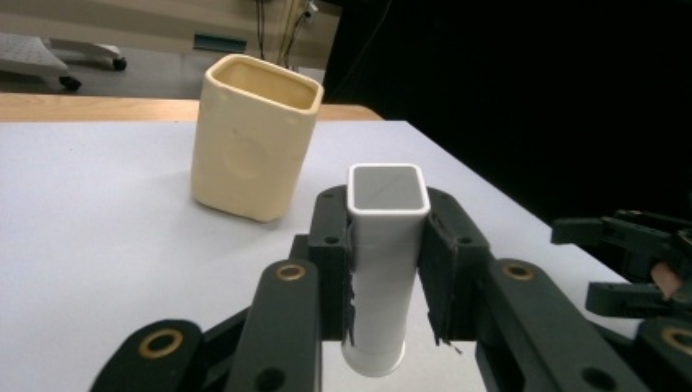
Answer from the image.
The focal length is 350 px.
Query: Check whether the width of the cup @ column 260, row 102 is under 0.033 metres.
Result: no
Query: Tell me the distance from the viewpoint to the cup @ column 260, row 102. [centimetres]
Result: 23.2
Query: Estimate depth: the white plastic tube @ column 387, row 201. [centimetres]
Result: 9.8
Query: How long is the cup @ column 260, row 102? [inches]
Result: 5.0
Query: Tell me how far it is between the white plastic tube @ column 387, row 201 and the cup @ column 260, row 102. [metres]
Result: 0.163
